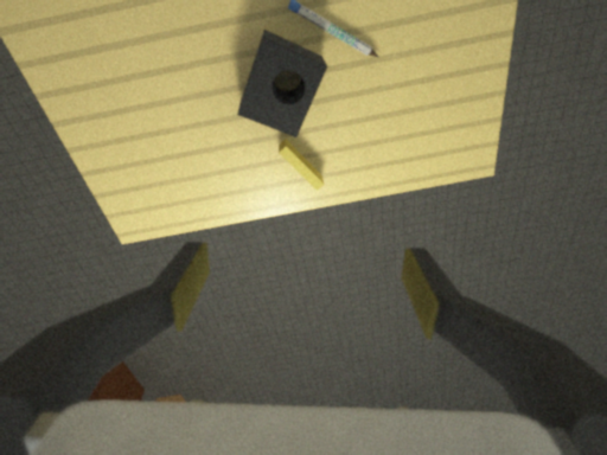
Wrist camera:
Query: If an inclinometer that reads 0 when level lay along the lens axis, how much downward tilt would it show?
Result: ~55°
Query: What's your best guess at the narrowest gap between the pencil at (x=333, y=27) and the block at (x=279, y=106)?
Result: ~0.9 in
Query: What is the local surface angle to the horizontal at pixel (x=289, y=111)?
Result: ~0°
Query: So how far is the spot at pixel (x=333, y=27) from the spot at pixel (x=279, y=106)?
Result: ~3.7 in
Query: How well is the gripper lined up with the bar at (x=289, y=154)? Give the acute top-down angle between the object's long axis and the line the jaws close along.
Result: ~47°
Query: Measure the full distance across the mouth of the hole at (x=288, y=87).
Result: ~1.3 in
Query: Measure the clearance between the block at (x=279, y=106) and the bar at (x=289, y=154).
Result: ~0.9 in
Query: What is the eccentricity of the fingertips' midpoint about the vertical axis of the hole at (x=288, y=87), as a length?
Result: ~0.4 in
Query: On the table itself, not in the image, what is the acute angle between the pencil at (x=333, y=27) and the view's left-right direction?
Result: ~28°
